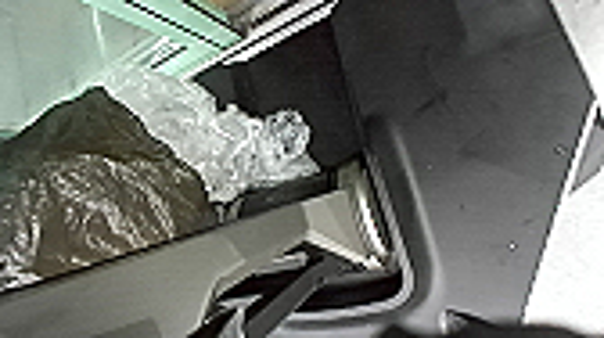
Relative to the camera, point (487, 34) sits at a depth of 14.5in.
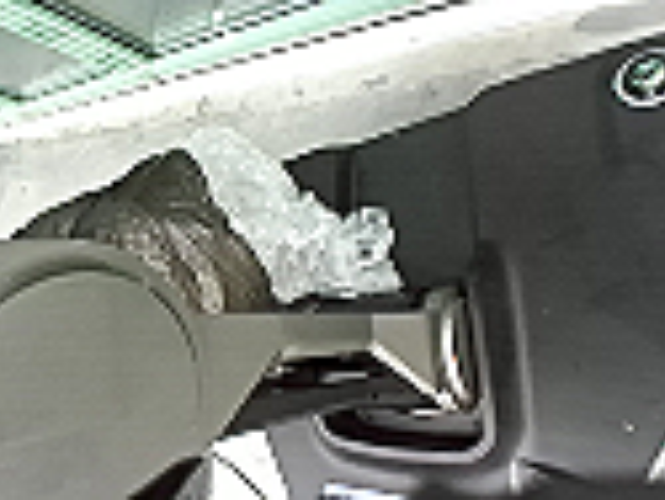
Relative to the camera, point (571, 50) sits at a depth of 28.7in.
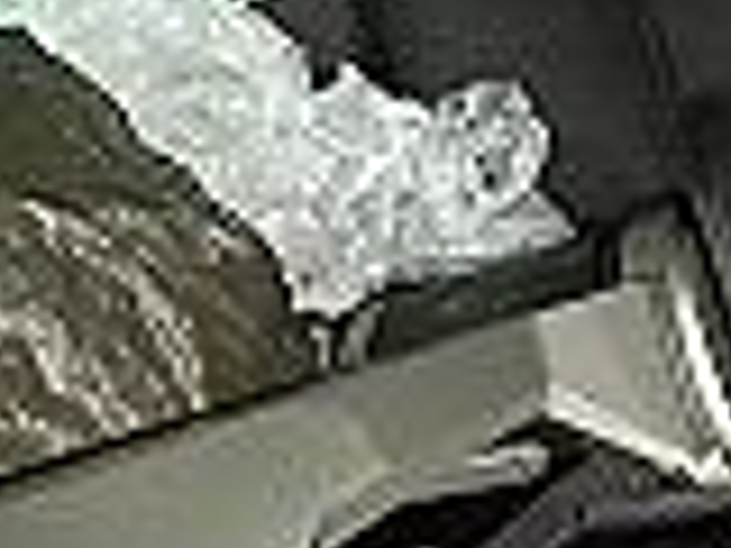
Relative to the camera, point (370, 105) sits at a depth of 15.6in.
